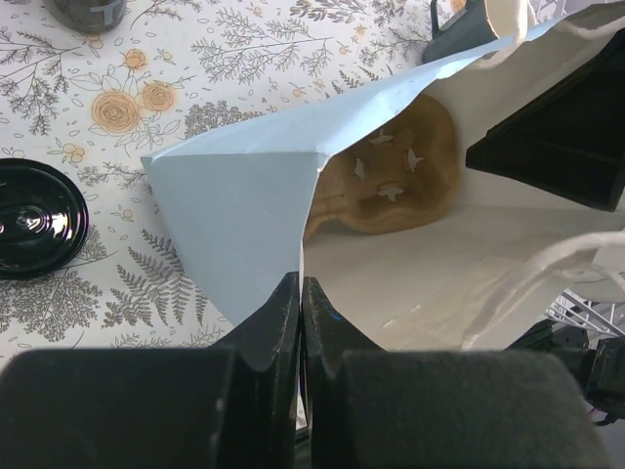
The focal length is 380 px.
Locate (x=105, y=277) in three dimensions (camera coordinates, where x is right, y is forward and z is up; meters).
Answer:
(-0.172, 0.328, -0.034)

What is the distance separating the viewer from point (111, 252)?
13.08 inches

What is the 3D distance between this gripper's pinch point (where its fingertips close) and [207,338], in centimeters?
24.0

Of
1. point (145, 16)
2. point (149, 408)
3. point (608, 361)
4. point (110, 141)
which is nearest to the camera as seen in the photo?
point (149, 408)

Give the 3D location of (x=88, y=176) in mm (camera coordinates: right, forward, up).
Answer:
(-188, 330, 54)

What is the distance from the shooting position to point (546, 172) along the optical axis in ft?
0.65

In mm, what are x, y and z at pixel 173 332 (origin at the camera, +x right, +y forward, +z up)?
(-119, 346, -86)

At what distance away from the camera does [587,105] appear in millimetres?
172

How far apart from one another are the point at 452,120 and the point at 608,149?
0.11m

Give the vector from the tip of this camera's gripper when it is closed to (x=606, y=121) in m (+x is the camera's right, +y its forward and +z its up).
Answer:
(0.136, 0.020, 0.070)

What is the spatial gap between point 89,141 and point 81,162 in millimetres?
20

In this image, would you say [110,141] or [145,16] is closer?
[110,141]

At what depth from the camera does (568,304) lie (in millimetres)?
566

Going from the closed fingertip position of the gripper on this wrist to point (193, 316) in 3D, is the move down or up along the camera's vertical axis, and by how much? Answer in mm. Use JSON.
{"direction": "down", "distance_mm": 54}

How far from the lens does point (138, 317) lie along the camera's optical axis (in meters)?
0.34

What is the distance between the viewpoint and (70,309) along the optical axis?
31.5cm

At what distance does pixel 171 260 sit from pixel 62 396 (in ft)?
1.11

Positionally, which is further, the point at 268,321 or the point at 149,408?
the point at 268,321

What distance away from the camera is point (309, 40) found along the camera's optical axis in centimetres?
43.6

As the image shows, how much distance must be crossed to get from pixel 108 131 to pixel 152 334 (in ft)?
0.61

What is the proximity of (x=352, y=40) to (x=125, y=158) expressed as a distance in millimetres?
300

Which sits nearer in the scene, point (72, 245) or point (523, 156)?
point (523, 156)

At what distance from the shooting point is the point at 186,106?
37.1 cm

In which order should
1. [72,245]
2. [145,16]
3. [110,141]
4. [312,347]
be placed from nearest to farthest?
[312,347]
[72,245]
[110,141]
[145,16]

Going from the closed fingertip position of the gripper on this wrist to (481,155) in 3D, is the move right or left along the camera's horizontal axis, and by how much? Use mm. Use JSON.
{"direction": "right", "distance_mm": 103}

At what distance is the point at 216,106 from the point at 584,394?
0.54 m

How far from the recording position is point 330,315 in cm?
10.0
